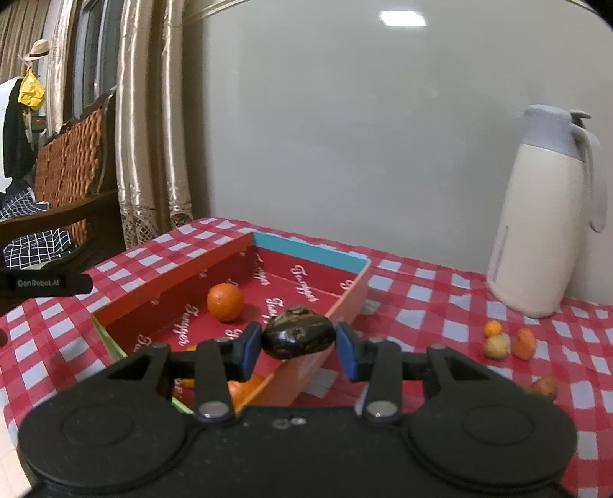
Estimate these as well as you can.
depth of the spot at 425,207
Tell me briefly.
44.7 cm.
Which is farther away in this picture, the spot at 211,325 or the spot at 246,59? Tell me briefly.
Probably the spot at 246,59.
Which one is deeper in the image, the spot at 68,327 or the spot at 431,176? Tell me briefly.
Looks like the spot at 431,176.
